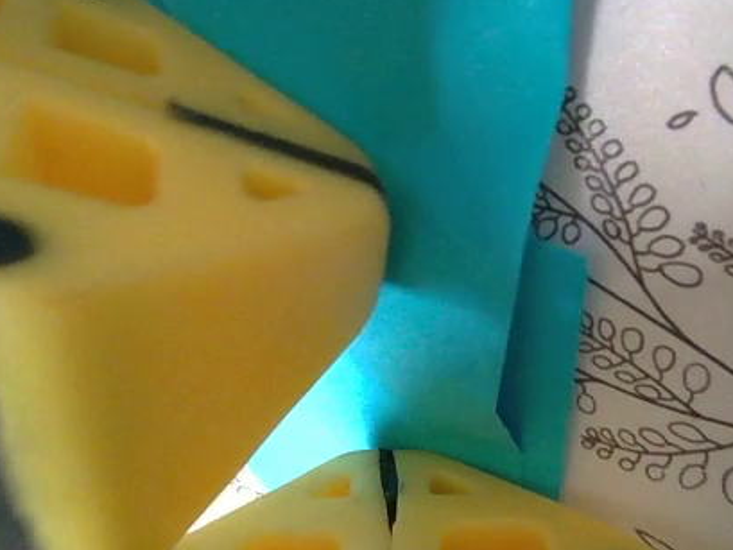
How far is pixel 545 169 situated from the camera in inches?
2.46

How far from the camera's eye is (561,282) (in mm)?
66

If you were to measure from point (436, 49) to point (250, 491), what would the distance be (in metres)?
0.09

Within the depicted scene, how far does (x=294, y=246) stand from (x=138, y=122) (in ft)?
0.05

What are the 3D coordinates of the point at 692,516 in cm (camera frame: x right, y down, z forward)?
(3.3, 2.4, 7.1)

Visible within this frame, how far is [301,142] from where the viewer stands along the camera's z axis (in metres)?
0.07

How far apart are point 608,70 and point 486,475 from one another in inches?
1.93

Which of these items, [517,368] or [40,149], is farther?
[517,368]

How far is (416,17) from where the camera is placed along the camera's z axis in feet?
0.20

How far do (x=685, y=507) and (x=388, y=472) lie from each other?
3.3cm

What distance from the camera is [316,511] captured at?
75 mm

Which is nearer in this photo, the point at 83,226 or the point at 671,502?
the point at 83,226

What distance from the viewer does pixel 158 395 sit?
49 mm

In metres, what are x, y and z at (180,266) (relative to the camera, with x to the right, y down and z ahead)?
(-0.012, -0.001, 0.045)

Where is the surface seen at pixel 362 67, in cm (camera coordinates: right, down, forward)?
(0.0, -2.0, 6.6)

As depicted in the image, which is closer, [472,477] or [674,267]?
[674,267]

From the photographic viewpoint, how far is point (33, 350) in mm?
39

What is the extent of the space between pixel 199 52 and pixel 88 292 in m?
0.04

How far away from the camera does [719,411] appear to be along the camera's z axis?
6.4cm

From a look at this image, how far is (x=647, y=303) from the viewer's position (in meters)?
0.06
